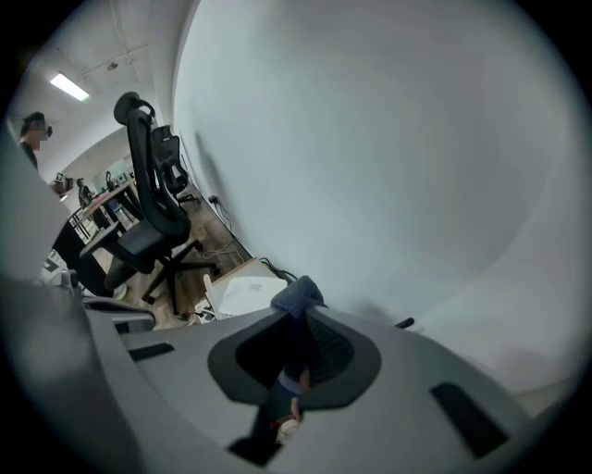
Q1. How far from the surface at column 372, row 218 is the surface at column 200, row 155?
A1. 103.2 cm

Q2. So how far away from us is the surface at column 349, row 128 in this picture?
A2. 12.2 cm

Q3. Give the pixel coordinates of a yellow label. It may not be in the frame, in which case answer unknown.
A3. unknown

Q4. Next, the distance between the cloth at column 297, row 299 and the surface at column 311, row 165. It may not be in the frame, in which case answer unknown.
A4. 17.6 cm

